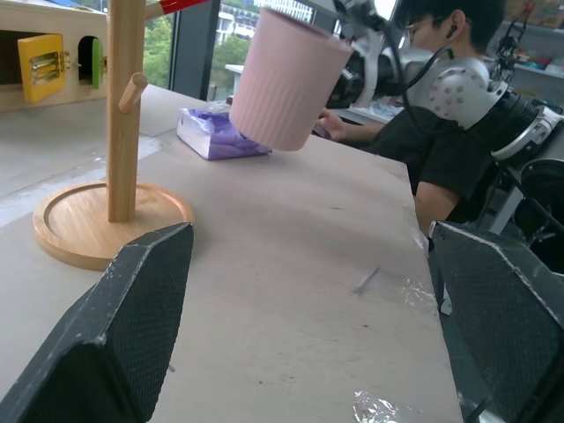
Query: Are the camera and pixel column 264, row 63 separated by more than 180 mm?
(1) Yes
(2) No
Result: 1
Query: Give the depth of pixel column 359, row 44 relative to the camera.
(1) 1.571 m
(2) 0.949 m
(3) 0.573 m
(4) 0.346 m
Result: 4
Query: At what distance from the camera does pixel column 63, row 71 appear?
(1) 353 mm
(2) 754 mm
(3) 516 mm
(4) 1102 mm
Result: 3
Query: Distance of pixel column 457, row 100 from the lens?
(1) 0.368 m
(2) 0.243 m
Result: 1
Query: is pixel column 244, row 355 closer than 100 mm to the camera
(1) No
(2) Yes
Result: 1
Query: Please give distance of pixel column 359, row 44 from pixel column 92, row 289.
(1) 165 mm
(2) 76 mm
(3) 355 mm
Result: 3
